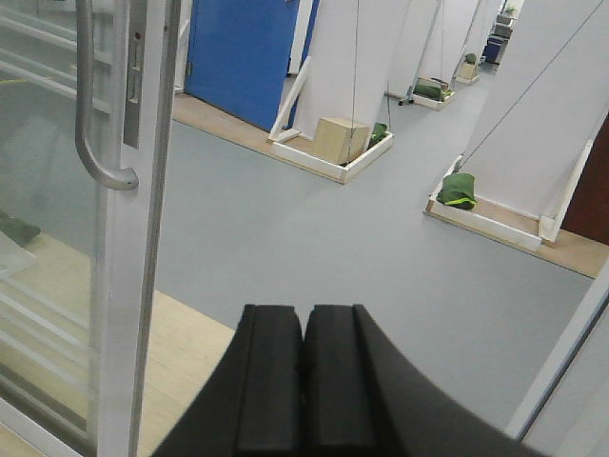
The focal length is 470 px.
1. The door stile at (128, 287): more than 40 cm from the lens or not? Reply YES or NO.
YES
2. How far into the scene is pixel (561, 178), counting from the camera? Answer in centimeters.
Roughly 289.9 cm.
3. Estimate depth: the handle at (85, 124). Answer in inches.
I'd say 23.2 in.
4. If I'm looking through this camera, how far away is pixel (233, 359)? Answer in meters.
Roughly 0.089 m from the viewpoint.
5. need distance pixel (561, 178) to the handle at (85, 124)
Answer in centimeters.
Best guess: 294.5 cm.
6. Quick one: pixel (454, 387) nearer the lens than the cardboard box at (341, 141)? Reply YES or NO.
YES
